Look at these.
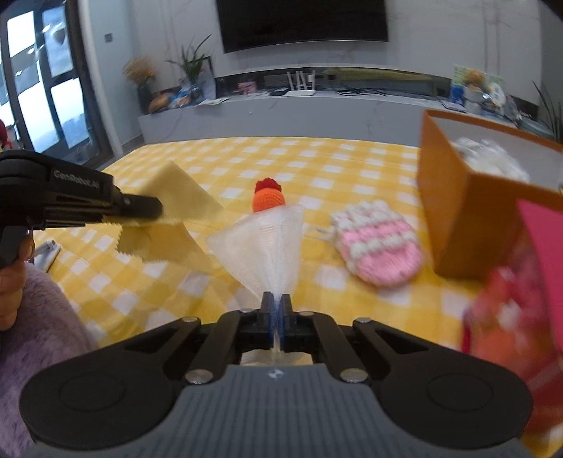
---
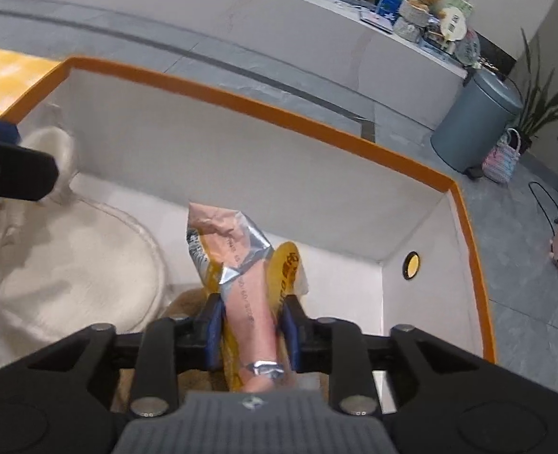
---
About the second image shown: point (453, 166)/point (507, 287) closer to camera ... Point (507, 287)
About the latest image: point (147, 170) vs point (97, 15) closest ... Point (147, 170)
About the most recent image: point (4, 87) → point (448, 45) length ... 157.0 cm
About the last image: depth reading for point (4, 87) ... 29.8 cm
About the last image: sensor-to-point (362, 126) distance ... 128.4 cm
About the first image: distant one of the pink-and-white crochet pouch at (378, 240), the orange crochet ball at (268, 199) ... The orange crochet ball
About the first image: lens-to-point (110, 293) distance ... 25.2 cm
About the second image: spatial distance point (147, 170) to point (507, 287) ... 116.2 cm
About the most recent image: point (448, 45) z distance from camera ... 127.4 cm
